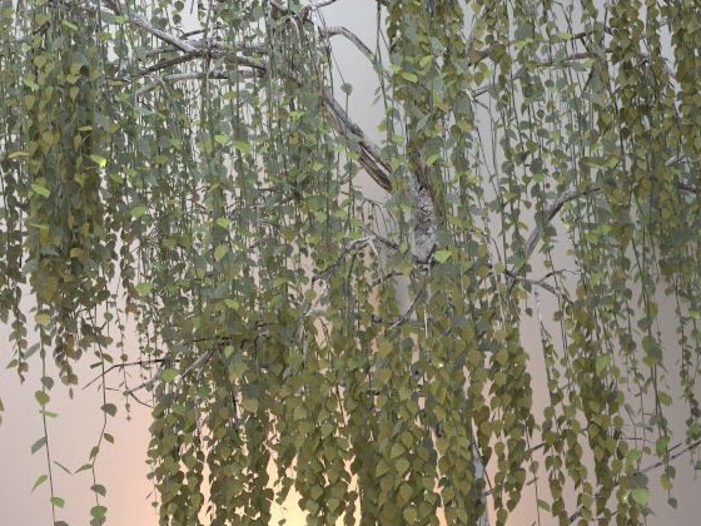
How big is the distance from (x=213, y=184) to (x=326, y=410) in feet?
1.55

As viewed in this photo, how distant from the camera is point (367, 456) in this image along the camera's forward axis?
172 cm

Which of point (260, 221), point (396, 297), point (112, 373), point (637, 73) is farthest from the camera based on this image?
point (112, 373)

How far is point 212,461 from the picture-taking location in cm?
207

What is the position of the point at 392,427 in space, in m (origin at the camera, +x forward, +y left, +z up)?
(1.49, -0.06, -0.23)

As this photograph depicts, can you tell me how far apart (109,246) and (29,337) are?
4.90ft

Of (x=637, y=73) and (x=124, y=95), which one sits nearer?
(x=637, y=73)

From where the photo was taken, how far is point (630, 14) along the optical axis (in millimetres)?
1835

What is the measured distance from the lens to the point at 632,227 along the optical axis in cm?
194

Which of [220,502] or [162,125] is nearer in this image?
[220,502]

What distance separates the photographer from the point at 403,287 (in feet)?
11.0

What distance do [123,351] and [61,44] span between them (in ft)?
6.68

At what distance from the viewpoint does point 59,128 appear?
6.39 feet

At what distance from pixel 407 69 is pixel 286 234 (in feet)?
1.13

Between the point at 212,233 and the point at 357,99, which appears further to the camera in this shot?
the point at 357,99

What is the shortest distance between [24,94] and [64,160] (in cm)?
15

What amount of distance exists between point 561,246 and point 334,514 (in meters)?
1.72

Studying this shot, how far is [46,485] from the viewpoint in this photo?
13.0 feet

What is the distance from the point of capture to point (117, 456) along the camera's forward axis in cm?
382

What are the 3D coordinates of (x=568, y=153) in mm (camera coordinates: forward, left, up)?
(3110, -632, 330)

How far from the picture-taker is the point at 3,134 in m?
2.23

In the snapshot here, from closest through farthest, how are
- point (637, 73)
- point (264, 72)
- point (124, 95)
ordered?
point (637, 73)
point (124, 95)
point (264, 72)

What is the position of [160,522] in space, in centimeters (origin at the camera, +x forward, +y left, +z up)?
(194, 31, -45)
